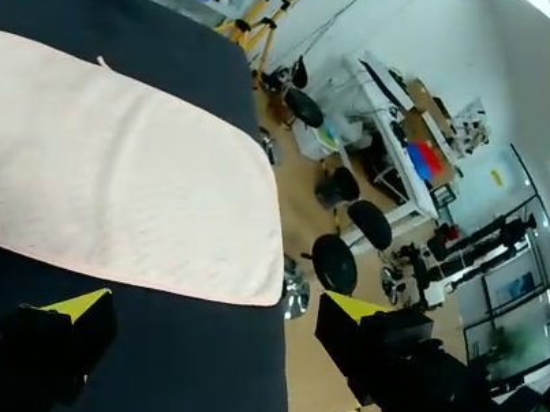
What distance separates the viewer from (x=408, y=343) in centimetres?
7.3

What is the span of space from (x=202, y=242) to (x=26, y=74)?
1.256ft

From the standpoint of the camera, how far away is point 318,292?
161.1cm

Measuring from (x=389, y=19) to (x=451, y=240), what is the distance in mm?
3494

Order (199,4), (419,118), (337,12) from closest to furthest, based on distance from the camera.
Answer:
(199,4)
(337,12)
(419,118)

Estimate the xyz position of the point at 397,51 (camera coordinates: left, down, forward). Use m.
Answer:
(-1.267, -1.459, 2.332)

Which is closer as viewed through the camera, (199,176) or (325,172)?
(199,176)

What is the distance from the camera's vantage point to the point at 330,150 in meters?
2.19

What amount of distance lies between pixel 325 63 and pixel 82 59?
244.3 centimetres

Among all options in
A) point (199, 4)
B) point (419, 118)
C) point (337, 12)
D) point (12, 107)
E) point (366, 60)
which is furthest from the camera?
point (419, 118)

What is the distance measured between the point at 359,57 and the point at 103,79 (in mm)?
2491

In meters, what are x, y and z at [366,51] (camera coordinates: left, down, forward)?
(-0.914, -1.406, 2.314)

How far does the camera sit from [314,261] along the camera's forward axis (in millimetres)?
1223

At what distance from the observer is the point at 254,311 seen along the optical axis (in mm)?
385

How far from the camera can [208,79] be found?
572mm

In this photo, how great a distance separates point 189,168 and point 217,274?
16.8 cm

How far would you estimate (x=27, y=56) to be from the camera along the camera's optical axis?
0.29 meters

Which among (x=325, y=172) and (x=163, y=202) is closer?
(x=163, y=202)

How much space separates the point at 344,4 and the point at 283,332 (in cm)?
246.6

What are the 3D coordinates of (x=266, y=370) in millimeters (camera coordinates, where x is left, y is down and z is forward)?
(2, 226, 351)

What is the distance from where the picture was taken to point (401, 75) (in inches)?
101.40

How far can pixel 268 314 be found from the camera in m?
0.40

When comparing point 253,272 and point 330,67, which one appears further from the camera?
point 330,67
